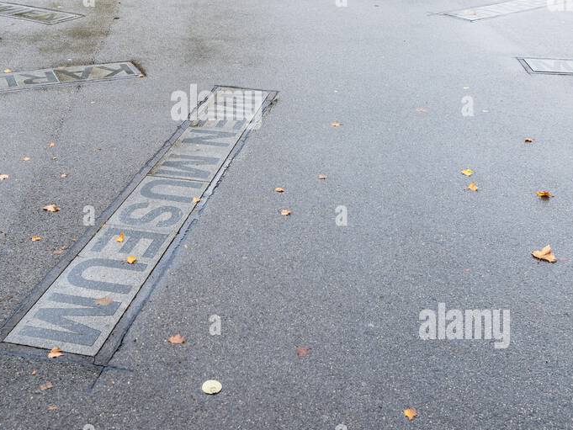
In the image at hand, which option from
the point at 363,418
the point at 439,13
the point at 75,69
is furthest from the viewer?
the point at 439,13

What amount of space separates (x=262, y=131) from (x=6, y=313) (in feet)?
10.1

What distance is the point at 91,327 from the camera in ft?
12.3

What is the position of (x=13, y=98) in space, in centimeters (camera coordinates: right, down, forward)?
(-263, -112, 684)

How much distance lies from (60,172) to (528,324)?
337 cm

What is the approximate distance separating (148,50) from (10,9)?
116 inches

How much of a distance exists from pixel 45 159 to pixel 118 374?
8.79 ft

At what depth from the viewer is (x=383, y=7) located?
427 inches

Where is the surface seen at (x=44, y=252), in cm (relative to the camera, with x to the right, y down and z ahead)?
(-146, 23, 437)

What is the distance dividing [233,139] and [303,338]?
2696mm

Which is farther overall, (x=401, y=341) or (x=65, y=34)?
(x=65, y=34)

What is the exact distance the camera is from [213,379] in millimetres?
3465

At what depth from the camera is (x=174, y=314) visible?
390 cm

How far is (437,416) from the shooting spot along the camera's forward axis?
3.36 meters

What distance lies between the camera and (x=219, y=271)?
431cm

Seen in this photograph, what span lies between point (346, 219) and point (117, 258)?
1.54 m

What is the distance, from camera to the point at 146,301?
3.99 meters

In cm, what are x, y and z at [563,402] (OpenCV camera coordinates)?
(121, 82, 349)

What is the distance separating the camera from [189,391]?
3.39 m

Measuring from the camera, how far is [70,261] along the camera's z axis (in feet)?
14.1

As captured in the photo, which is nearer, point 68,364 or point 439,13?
point 68,364

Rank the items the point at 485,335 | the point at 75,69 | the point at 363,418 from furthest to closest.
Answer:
the point at 75,69 → the point at 485,335 → the point at 363,418

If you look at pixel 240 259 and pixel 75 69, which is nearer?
pixel 240 259
